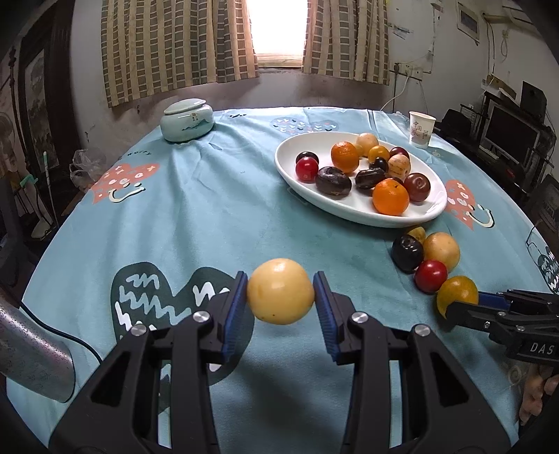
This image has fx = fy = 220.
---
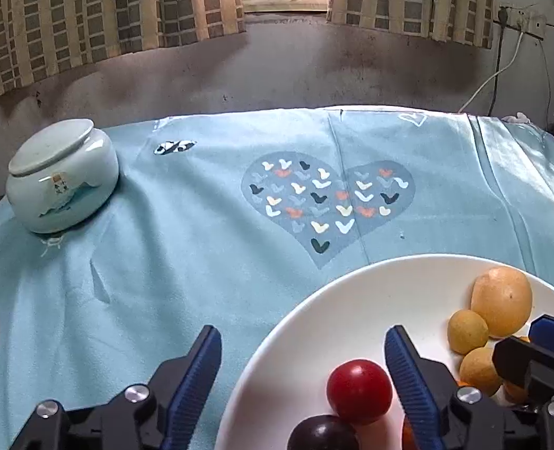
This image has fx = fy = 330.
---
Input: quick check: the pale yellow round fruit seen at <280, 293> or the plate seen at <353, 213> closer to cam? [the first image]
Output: The pale yellow round fruit, it seems.
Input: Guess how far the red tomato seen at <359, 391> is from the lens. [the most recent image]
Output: The depth is 13 centimetres.
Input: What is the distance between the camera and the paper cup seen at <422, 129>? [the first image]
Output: The paper cup seen at <422, 129> sits about 40 centimetres away.
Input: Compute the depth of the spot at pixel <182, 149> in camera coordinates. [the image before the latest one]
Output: The depth is 40 centimetres.
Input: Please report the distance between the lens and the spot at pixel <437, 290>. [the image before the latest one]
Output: 15 centimetres.
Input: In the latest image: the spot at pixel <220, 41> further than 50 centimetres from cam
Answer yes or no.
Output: Yes.
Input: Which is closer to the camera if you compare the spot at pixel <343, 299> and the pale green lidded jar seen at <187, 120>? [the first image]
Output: The spot at pixel <343, 299> is the nearer one.
